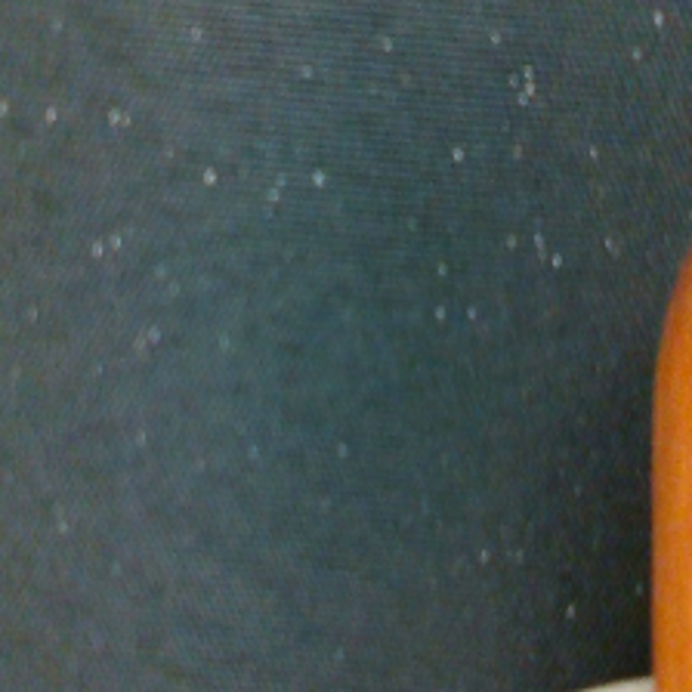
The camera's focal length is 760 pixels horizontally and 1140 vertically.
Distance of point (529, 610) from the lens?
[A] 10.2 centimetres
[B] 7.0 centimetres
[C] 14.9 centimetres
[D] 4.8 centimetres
B
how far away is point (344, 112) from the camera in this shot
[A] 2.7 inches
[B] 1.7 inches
A
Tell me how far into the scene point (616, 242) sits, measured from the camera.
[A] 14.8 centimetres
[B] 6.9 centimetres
B
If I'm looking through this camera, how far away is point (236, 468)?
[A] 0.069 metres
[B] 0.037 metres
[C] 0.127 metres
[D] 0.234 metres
A
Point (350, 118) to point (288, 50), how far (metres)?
0.007 metres
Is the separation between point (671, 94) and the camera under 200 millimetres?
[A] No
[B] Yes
B
